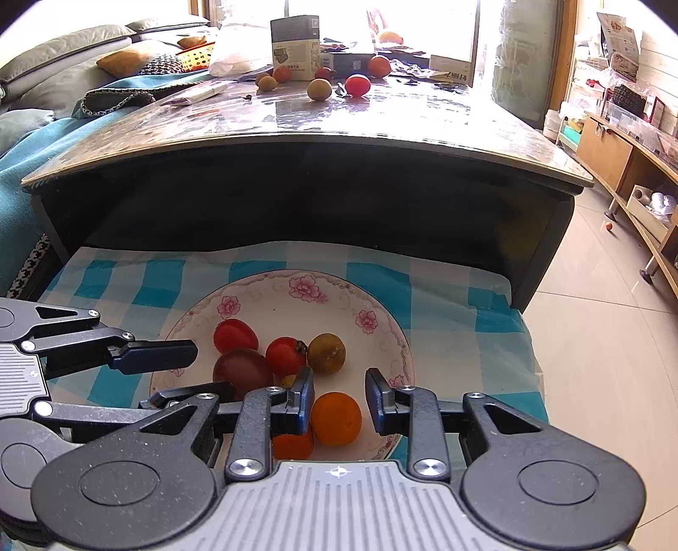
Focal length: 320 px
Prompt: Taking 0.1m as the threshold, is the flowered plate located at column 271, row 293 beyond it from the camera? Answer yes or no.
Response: yes

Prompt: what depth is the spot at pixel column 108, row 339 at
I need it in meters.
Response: 0.131m

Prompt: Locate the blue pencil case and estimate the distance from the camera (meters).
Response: no blue pencil case in view

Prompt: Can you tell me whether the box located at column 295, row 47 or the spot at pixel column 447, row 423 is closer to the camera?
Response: the spot at pixel column 447, row 423

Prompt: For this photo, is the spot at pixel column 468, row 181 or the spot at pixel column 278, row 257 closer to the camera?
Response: the spot at pixel column 468, row 181

